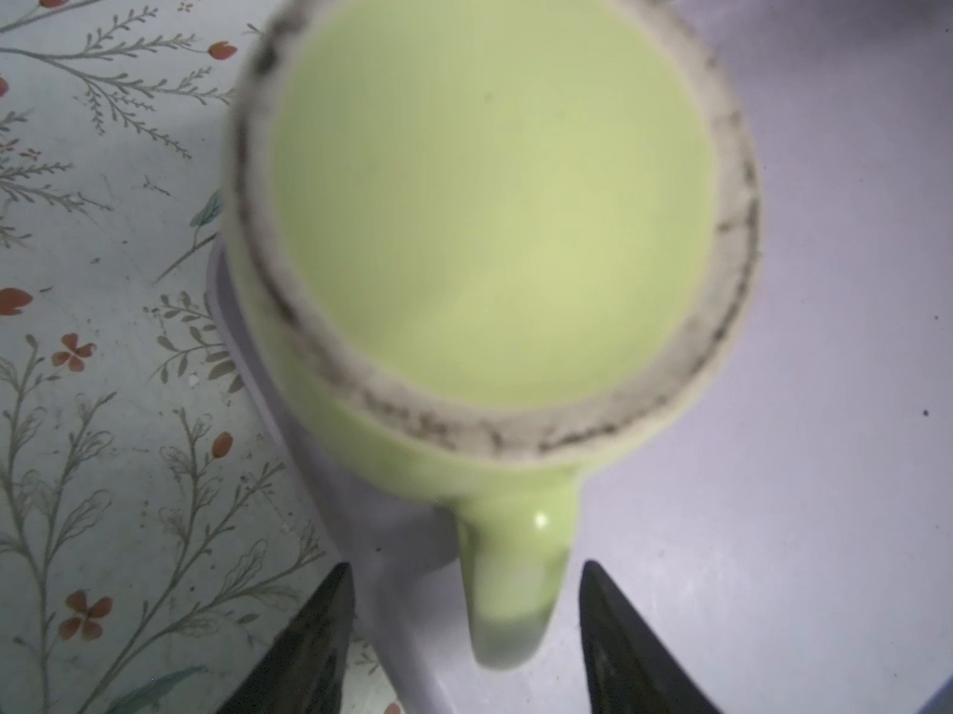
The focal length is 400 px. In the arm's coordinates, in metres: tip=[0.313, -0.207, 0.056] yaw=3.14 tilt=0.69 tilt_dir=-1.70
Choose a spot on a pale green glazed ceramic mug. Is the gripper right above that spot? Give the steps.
Pale green glazed ceramic mug: pixel (490, 184)
Spot straight below the gripper: (449, 549)
Gap right in the picture ≈ -0.003 m
Gap up in the picture ≈ 0.057 m
Picture right, in the arm's axes = (cos(yaw), sin(yaw)) = (cos(3.14), sin(3.14)) = (-1.000, 0.002)
Picture up, in the arm's axes = (-sin(yaw), cos(yaw)) = (-0.002, -1.000)
Move = gap right × picture right + gap up × picture up = -0.003 × (-1.000, 0.002) + 0.057 × (-0.002, -1.000) = (0.003, -0.057) m
Target = tip + move = (0.313, -0.207) + (0.003, -0.057) = (0.316, -0.264) m
Distance to move = √(0.003² + (-0.057)²) = 0.057 m
Lined up (within 0.02 m)? 0.057 ≥ 0.02, so no
